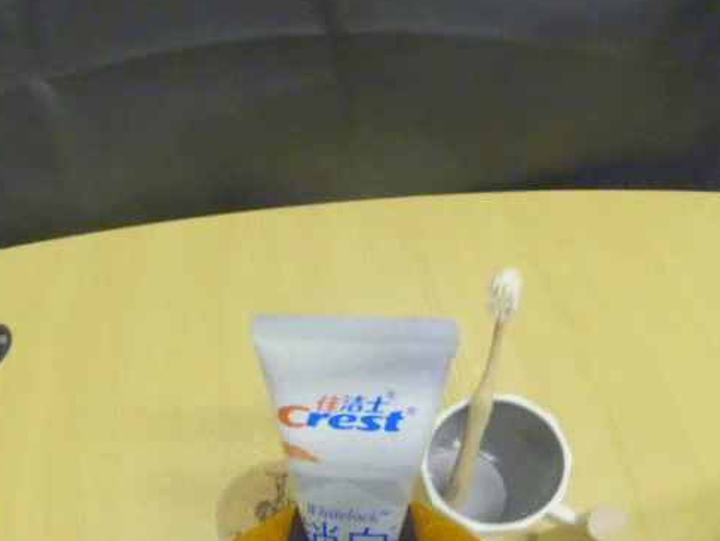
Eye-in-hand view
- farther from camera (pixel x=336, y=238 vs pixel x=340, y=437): pixel x=336, y=238
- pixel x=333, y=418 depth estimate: 9.0 cm
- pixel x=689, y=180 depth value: 52.8 cm
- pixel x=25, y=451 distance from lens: 26.8 cm
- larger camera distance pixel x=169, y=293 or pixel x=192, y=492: pixel x=169, y=293
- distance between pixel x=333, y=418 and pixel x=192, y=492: 24.3 cm
